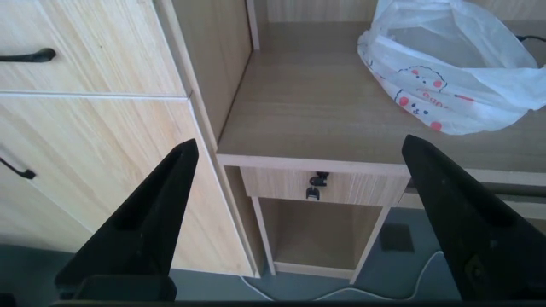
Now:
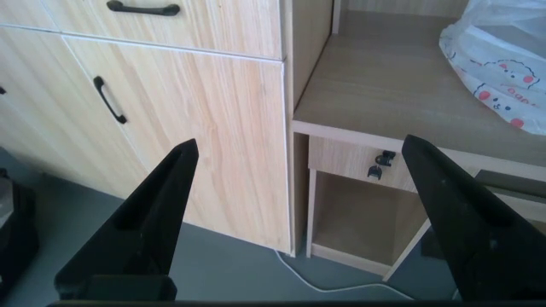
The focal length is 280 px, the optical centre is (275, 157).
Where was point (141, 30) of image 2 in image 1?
[18, 79]
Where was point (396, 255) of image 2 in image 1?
[357, 258]
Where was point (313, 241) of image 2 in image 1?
[275, 260]
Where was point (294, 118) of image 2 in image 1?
[218, 151]
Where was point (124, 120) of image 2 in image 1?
[31, 175]
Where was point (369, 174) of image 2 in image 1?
[308, 195]
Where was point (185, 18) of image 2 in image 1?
[65, 62]
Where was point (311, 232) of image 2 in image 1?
[270, 252]
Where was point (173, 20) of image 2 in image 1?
[52, 66]
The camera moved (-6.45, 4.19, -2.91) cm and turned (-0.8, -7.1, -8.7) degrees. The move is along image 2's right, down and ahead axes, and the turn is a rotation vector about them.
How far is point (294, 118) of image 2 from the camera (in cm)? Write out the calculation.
Same point in image 1: (218, 151)
Lens distortion: small
With the camera's turn undone = (218, 151) rotated by (0.8, 7.1, 8.7) degrees = (255, 141)
Parallax in x = 255 - 294 = -39 px
Pixels from centre = 255 - 275 = -20 px
Depth = (focal length × move right - pixels from centre × move ahead) / parallax = (280 × (-6.45) - (-20) × (-2.91)) / (-39) = (-1806 - 58.2) / (-39) = -1864.2 / (-39) = 47.8 cm
